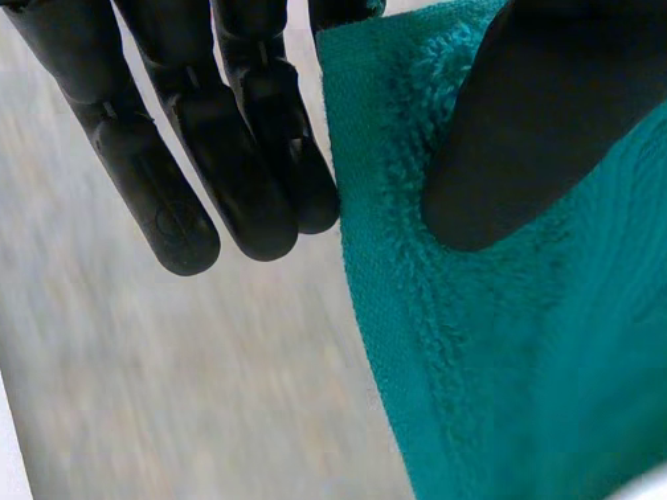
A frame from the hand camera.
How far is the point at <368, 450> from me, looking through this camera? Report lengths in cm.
about 50.1 cm
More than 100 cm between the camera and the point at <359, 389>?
no
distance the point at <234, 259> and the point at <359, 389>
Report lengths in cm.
about 17.7 cm
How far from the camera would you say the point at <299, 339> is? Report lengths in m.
about 0.509 m
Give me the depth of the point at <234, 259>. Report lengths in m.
about 0.511 m
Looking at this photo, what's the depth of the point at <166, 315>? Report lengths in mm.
about 494 mm
